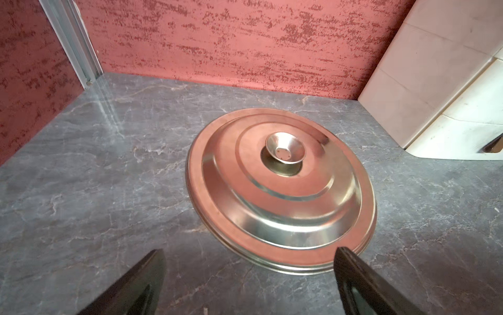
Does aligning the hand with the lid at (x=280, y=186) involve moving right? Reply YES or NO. YES.
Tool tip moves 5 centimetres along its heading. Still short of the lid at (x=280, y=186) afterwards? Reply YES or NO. YES.
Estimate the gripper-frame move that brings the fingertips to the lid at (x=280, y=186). Right by 3.7 centimetres, then down by 3.9 centimetres, then forward by 11.3 centimetres.
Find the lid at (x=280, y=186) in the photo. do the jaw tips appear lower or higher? Lower.
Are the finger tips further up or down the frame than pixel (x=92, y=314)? Up.
